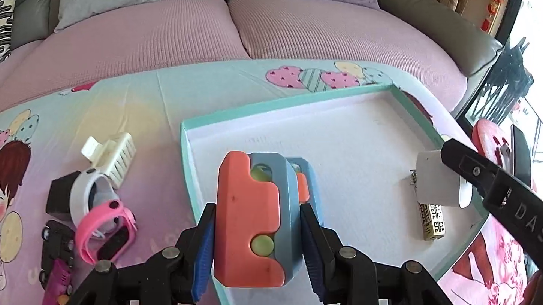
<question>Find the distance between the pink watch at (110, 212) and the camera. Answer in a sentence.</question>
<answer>The pink watch at (110, 212) lies at roughly 14 cm from the camera.</answer>
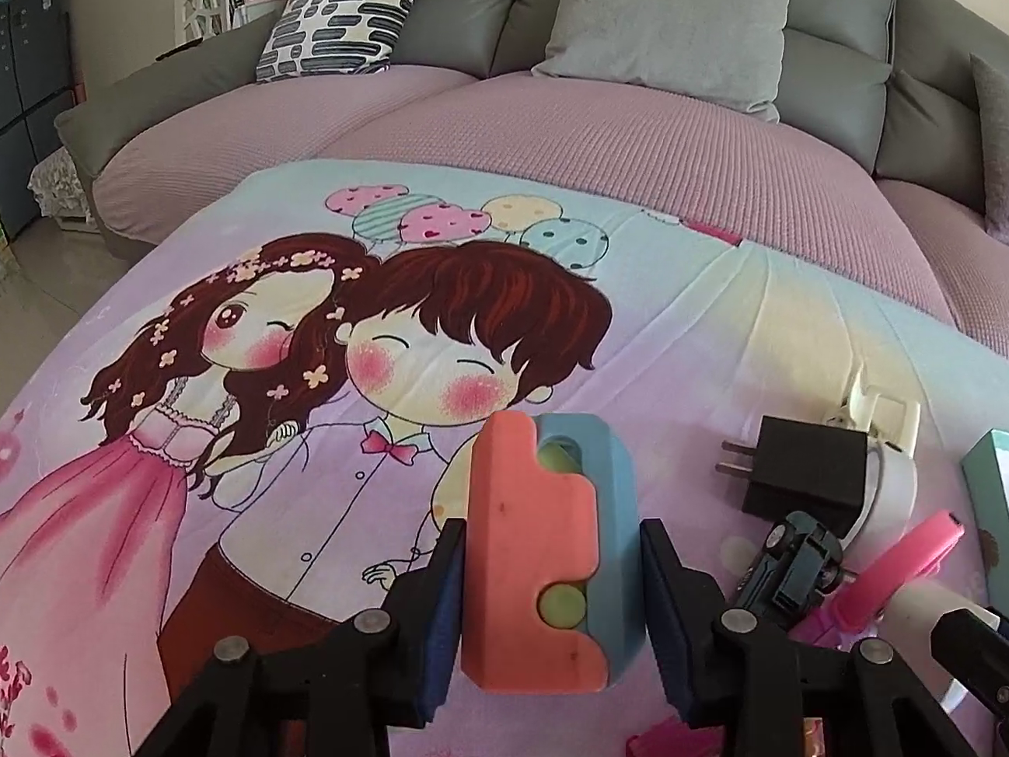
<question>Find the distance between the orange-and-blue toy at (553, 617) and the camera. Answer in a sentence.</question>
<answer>The orange-and-blue toy at (553, 617) lies at roughly 10 cm from the camera.</answer>
